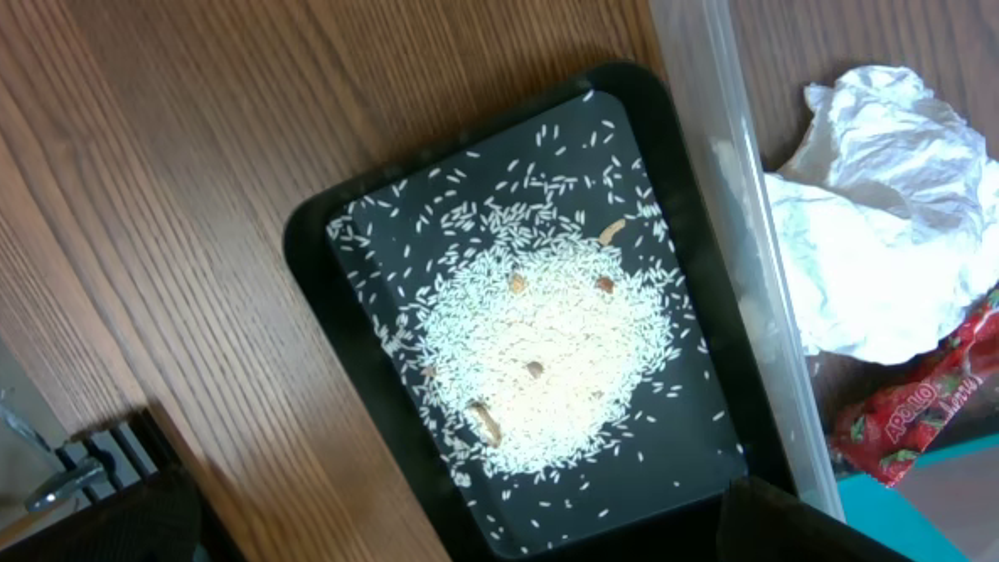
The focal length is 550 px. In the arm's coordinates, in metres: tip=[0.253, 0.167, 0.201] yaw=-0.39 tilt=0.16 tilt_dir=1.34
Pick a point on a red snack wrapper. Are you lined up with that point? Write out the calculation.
Red snack wrapper: pixel (888, 428)
Where the gripper would land: (470, 255)
Offset right in the image ≈ 0.211 m
Offset up in the image ≈ -0.076 m
Image right, in the arm's axes = (cos(yaw), sin(yaw)) = (cos(-0.39), sin(-0.39)) = (0.925, -0.380)
Image up, in the arm's axes = (-sin(yaw), cos(yaw)) = (0.380, 0.925)
Move = offset right × image right + offset up × image up = 0.211 × (0.925, -0.380) + (-0.076) × (0.380, 0.925) = (0.166, -0.150) m
Target = tip + move = (0.253, 0.167) + (0.166, -0.150) = (0.419, 0.017) m
Length of the move = √(0.166² + (-0.150)²) = 0.224 m
Lined up (within 0.02 m)? 0.224 ≥ 0.02, so no
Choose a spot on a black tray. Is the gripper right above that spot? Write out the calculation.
Black tray: pixel (634, 554)
Where the gripper would land: (470, 255)
Offset right in the image ≈ 0.103 m
Offset up in the image ≈ -0.182 m
Image right, in the arm's axes = (cos(yaw), sin(yaw)) = (cos(-0.39), sin(-0.39)) = (0.925, -0.380)
Image up, in the arm's axes = (-sin(yaw), cos(yaw)) = (0.380, 0.925)
Move = offset right × image right + offset up × image up = 0.103 × (0.925, -0.380) + (-0.182) × (0.380, 0.925) = (0.026, -0.207) m
Target = tip + move = (0.253, 0.167) + (0.026, -0.207) = (0.279, -0.040) m
Length of the move = √(0.026² + (-0.207)²) = 0.209 m
Lined up (within 0.02 m)? 0.209 ≥ 0.02, so no
